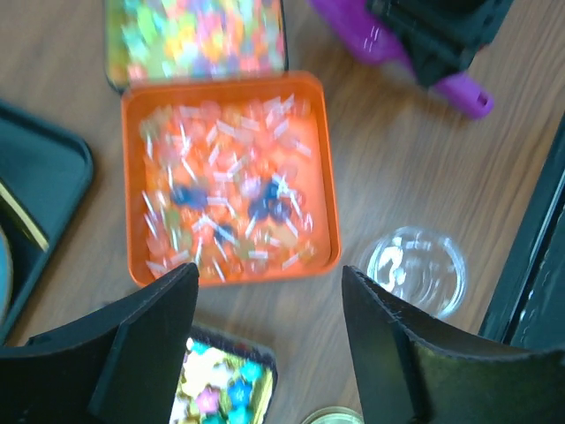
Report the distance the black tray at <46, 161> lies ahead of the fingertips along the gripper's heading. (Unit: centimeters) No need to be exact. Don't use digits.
twenty centimetres
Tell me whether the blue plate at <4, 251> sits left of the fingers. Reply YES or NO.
YES
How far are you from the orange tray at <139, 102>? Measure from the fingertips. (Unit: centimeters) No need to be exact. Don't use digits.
twenty-six centimetres
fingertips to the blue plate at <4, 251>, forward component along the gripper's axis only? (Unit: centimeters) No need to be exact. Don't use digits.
eleven centimetres
